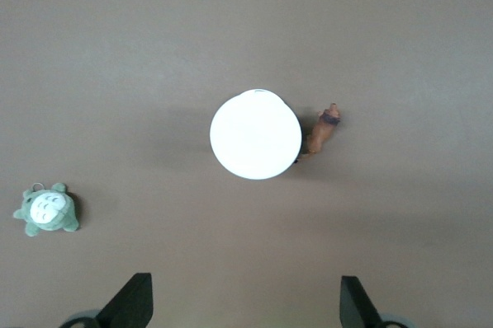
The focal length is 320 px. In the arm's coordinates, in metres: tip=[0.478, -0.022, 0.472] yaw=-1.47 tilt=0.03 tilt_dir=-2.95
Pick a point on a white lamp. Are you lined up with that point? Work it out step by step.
White lamp: at (256, 130)
Going straight down, the gripper lands at: (261, 177)
Gap right in the image ≈ -0.002 m
Gap up in the image ≈ 0.089 m
Image right, in the arm's axes = (cos(yaw), sin(yaw)) = (cos(-1.47), sin(-1.47)) = (0.101, -0.995)
Image up, in the arm's axes = (-sin(yaw), cos(yaw)) = (0.995, 0.101)
Move = gap right · image right + gap up · image up = -0.002 · (0.101, -0.995) + 0.089 · (0.995, 0.101) = (0.088, 0.011) m
Target = tip + move = (0.478, -0.022) + (0.088, 0.011) = (0.566, -0.011) m
Distance to move = √(0.088² + 0.011²) = 0.089 m
Lined up (within 0.02 m)? 0.089 ≥ 0.02, so no
